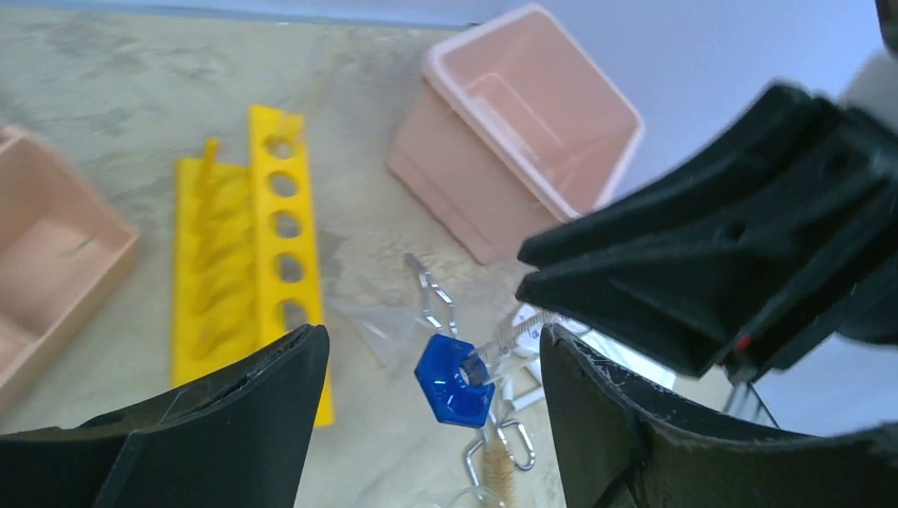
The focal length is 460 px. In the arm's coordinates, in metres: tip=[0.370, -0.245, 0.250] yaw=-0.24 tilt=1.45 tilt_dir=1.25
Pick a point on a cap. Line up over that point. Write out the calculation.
Cap: at (455, 379)
Going straight down, the gripper lands at: (265, 456)
Offset right in the picture ≈ 0.062 m
Offset up in the picture ≈ 0.021 m
Picture right, in the arm's axes = (cos(yaw), sin(yaw)) = (cos(-0.24), sin(-0.24)) = (0.971, -0.238)
Picture up, in the arm's axes = (-sin(yaw), cos(yaw)) = (0.238, 0.971)
Move = offset right × picture right + offset up × picture up = 0.062 × (0.971, -0.238) + 0.021 × (0.238, 0.971) = (0.065, 0.006) m
Goal = tip + move = (0.370, -0.245) + (0.065, 0.006) = (0.435, -0.239) m
Length of the move = √(0.065² + 0.006²) = 0.065 m
Lined up already (within 0.02 m)? 0.065 ≥ 0.02, so no
